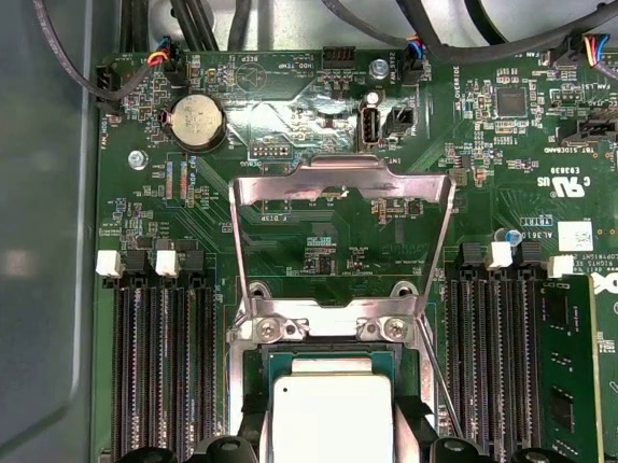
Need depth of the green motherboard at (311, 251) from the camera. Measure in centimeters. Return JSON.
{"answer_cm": 16}
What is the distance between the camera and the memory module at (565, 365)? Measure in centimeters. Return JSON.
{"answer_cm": 14}
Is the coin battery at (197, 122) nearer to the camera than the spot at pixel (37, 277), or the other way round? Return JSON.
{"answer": "spot at pixel (37, 277)"}
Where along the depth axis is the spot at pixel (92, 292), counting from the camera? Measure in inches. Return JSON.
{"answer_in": 6}
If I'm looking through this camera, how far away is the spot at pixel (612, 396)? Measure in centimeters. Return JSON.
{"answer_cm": 16}
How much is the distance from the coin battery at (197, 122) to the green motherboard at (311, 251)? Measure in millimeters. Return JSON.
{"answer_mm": 65}
